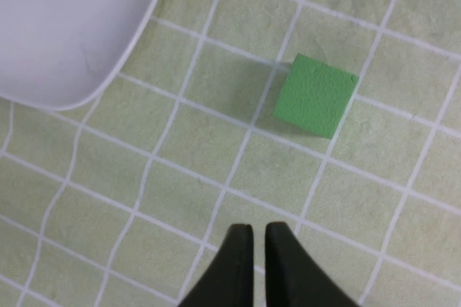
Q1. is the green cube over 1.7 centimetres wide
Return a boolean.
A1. true

